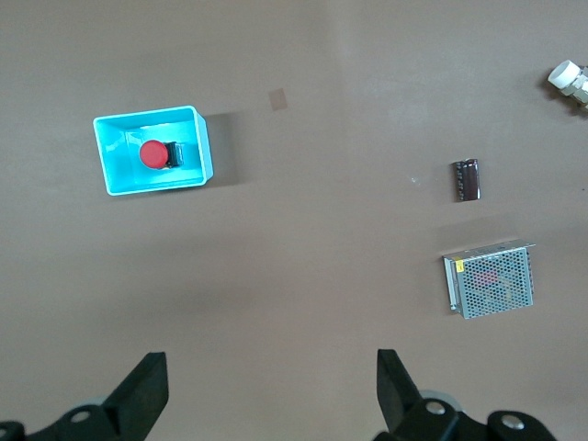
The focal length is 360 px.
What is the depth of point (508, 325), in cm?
60.2
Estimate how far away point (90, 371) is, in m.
0.631
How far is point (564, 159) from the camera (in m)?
0.552
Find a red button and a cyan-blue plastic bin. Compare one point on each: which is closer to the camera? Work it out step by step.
Red button: at (153, 153), depth ≈ 48.8 cm
Cyan-blue plastic bin: at (121, 133), depth ≈ 54.2 cm
Compare the depths: 48.8 < 54.2
Answer: red button
